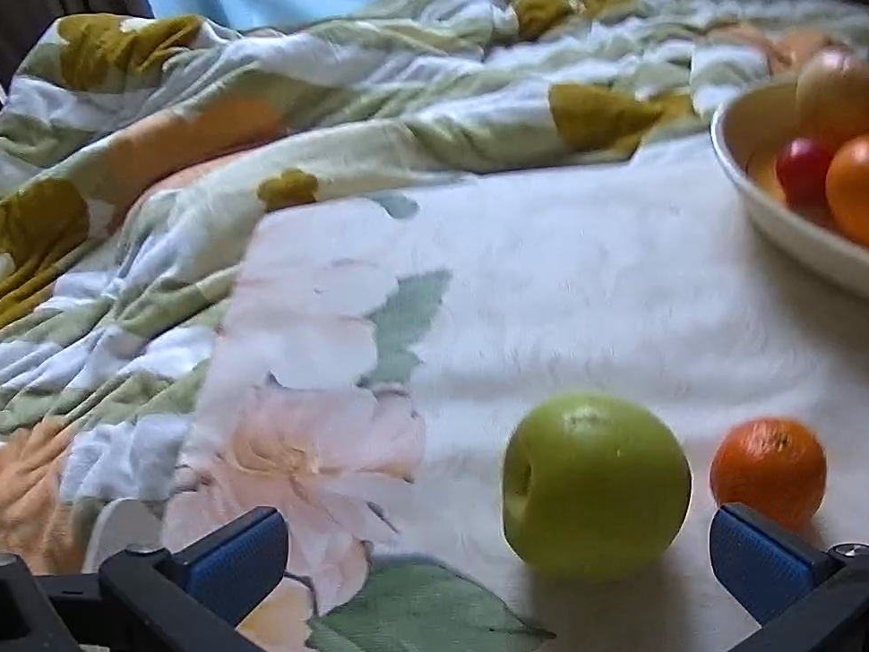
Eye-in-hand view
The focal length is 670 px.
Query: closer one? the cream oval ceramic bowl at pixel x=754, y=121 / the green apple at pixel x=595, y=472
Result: Should be the green apple.
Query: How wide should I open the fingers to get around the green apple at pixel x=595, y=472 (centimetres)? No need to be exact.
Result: Best guess: 5 cm.
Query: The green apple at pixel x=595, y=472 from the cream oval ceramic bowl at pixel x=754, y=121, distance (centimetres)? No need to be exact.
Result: The distance is about 25 cm.
